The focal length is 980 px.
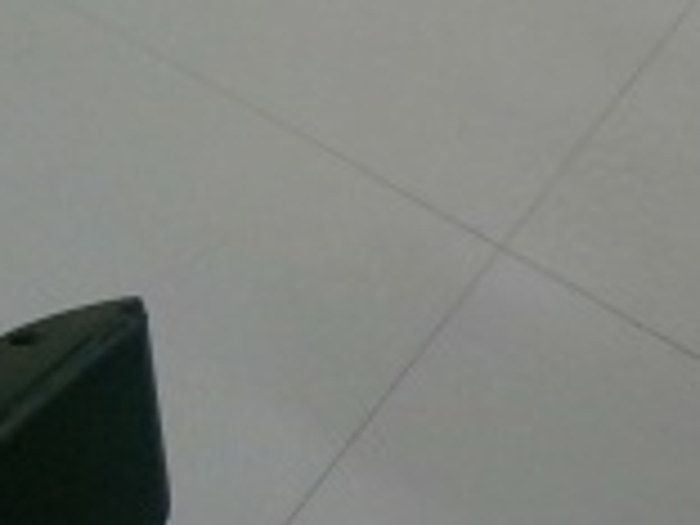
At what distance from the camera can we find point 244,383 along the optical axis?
0.20 m

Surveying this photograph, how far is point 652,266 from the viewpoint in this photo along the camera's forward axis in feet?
0.61

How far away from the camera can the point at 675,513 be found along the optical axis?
0.16 metres

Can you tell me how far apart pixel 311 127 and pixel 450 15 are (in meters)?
0.04

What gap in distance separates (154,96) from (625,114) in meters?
0.11

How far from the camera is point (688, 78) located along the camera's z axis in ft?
0.67

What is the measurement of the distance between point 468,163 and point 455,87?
21 mm

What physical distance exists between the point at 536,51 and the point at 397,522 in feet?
0.36

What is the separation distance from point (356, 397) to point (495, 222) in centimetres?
4.6

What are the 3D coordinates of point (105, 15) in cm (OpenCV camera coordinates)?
(-6.0, -6.3, 26.7)

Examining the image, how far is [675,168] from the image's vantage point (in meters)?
0.19

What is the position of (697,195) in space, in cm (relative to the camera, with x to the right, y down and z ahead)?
(7.1, -1.4, 19.0)

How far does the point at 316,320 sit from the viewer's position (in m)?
0.20

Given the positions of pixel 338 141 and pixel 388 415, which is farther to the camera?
pixel 338 141

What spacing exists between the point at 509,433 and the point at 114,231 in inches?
4.07

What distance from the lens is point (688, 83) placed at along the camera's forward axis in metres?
0.20

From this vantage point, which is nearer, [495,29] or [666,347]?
[666,347]

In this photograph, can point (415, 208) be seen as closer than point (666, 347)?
No

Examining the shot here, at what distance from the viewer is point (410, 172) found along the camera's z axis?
214 millimetres

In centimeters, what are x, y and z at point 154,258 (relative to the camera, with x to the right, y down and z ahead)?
(-4.1, -0.1, 22.5)

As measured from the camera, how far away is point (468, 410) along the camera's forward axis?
0.18 metres
